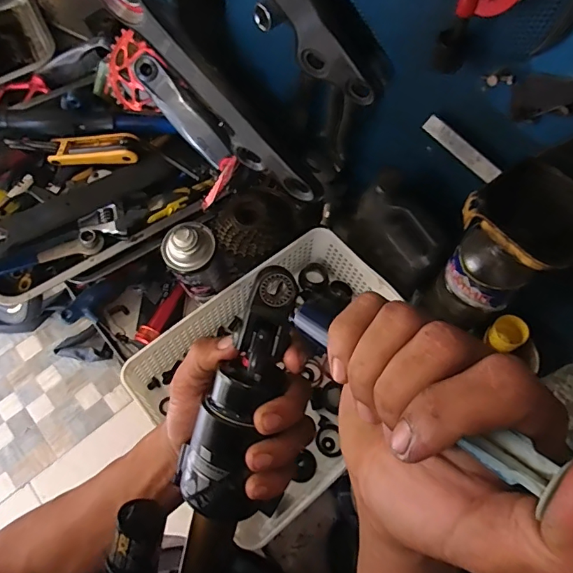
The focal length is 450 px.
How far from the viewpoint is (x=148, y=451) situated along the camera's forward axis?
0.35m

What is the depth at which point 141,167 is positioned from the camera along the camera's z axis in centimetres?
62.6

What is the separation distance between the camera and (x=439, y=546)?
0.553ft

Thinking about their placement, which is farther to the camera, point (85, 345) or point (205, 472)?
point (85, 345)

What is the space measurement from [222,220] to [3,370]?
1.23 m

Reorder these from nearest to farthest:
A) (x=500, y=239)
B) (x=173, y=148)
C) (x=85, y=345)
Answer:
(x=500, y=239) < (x=173, y=148) < (x=85, y=345)

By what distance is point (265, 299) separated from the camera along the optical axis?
271 millimetres

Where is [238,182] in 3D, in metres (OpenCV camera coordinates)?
(-0.072, -0.154, 0.671)

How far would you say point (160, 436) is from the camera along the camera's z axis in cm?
34.9

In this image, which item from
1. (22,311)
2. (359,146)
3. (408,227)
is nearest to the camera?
(408,227)

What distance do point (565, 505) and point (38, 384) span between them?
158.6 centimetres

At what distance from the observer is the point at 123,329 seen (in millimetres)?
649

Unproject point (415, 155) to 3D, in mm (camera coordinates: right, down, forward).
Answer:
(157, -162, 562)

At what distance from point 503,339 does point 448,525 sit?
447 mm

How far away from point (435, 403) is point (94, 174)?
606 mm

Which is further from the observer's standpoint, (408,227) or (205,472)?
(408,227)

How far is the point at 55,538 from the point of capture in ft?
1.12

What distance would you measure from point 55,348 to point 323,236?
1.20m

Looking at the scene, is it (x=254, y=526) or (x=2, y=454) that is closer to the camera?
(x=254, y=526)

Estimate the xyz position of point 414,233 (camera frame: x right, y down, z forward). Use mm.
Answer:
(151, -63, 541)

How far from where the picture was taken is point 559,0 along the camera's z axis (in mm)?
334

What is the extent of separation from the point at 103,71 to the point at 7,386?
1175mm

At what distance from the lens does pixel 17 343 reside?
4.905 ft
